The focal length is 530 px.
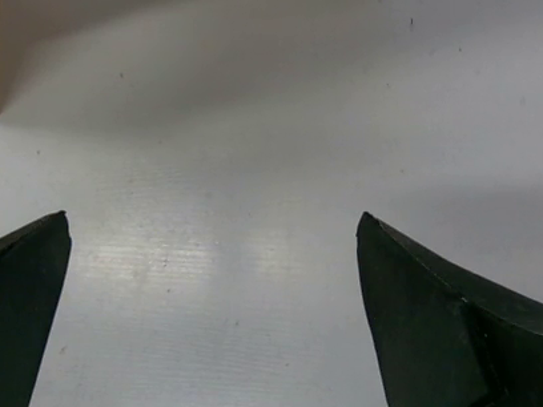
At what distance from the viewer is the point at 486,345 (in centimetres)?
7.7

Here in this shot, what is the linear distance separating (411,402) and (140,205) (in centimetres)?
35.0

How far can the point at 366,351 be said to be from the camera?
0.362 m

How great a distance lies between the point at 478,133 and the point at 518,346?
13.35 inches

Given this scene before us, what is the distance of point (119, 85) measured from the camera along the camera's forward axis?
46.4 centimetres

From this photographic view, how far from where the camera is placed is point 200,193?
419 mm

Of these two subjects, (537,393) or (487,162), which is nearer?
(537,393)

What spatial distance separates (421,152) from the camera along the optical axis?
1.268 ft

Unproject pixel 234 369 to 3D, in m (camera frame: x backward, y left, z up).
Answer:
(-0.379, 0.027, -0.117)

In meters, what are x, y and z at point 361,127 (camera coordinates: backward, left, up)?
(-0.402, -0.068, 0.059)

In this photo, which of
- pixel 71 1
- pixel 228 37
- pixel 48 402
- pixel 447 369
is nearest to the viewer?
pixel 447 369

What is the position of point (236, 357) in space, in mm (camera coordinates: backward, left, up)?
(-381, 26, -109)

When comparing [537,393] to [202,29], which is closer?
[537,393]

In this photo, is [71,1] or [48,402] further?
[71,1]

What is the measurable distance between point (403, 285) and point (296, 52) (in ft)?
1.146

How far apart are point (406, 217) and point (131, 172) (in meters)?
0.225

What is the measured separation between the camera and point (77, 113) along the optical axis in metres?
0.467

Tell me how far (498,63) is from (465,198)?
0.106 meters

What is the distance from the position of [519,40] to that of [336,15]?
0.140 m

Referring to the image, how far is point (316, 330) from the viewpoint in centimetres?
37.3

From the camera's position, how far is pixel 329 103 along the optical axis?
413mm

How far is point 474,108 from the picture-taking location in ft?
1.265

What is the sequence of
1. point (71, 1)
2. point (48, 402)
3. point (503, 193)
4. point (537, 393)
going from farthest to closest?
point (71, 1) → point (48, 402) → point (503, 193) → point (537, 393)
